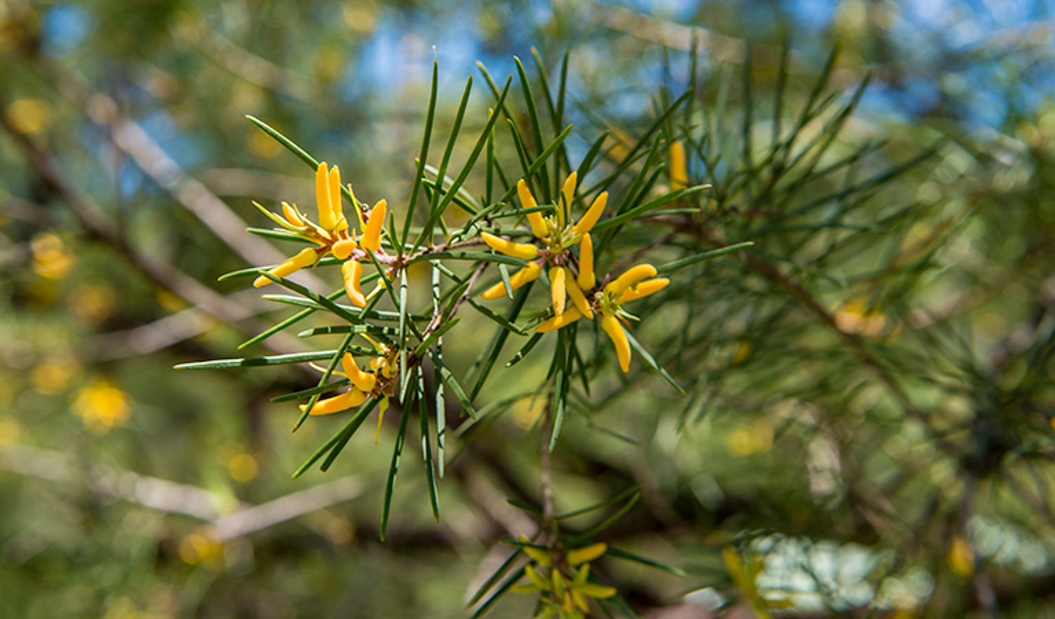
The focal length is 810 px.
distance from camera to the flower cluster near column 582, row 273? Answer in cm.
Roughly 14.7cm.
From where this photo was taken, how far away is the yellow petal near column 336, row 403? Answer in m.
Roughly 0.141m.
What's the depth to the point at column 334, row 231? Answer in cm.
Roughly 14.3cm.
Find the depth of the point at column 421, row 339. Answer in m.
Roughly 0.148m.
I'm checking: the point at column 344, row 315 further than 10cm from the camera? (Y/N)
Y.
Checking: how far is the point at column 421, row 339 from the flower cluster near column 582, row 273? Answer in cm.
Roughly 3.2cm.
